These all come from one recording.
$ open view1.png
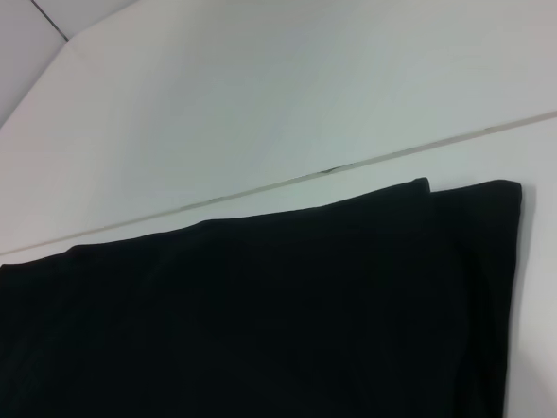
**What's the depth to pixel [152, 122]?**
About 67.6 cm

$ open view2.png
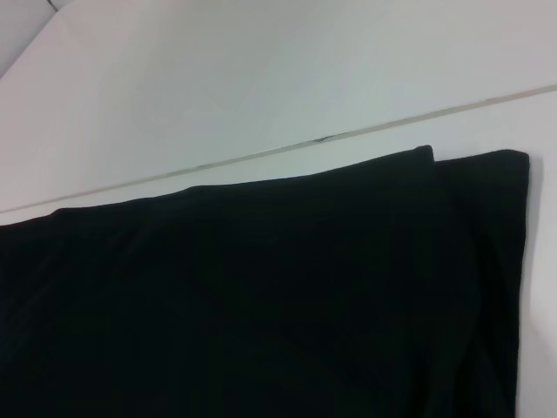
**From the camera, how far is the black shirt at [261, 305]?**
About 31.0 cm

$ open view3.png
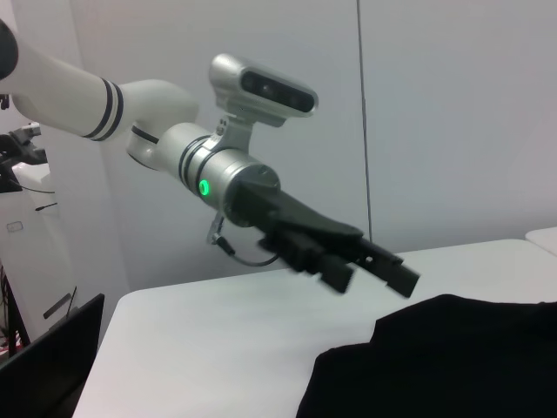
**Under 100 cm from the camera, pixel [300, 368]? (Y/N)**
Y

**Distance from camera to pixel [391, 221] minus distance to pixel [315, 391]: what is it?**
About 38.6 cm

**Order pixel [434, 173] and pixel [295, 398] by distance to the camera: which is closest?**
Pixel [295, 398]

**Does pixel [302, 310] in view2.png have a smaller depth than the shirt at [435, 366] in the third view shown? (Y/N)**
Y

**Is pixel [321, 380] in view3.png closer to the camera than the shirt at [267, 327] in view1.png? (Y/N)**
N

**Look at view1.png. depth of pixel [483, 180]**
About 34.3 cm

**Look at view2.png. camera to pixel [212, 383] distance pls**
About 29.1 cm

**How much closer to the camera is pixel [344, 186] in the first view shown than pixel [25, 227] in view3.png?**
143.4 cm

